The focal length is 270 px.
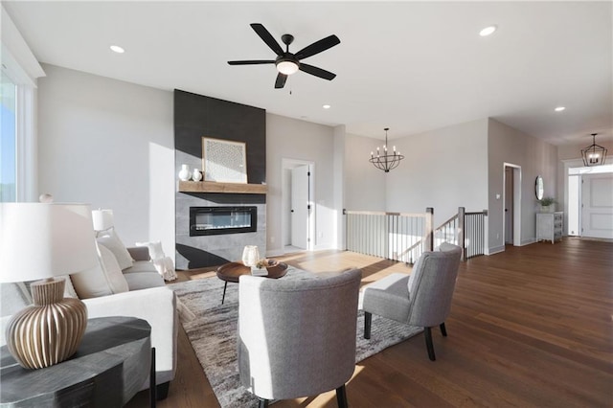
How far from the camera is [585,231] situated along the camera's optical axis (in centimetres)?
833

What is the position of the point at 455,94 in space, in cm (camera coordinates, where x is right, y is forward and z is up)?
(256, 457, 188)

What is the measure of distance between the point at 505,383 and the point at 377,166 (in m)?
6.54

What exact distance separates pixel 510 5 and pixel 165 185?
16.4ft

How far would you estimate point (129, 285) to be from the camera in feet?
7.68

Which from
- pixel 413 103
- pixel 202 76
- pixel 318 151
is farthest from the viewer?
pixel 318 151

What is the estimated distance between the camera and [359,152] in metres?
7.57

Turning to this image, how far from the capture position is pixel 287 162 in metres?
6.31

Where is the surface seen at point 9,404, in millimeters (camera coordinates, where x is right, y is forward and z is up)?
(-885, 792, -597)

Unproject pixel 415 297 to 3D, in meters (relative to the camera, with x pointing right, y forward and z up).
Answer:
(0.82, 2.02, -0.71)

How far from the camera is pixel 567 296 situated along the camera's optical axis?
337cm

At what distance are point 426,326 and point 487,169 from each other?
509 centimetres

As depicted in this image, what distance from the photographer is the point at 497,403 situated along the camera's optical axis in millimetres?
1600

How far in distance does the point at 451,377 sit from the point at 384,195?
261 inches

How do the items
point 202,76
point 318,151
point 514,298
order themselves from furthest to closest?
point 318,151, point 202,76, point 514,298

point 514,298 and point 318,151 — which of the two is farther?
point 318,151

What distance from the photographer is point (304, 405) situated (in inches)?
63.6

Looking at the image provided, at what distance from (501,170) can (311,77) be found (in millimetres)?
5099

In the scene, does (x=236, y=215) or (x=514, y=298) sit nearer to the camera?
(x=514, y=298)

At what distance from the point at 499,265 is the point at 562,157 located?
6.53m

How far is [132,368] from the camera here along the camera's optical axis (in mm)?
1068

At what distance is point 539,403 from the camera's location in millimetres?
1606
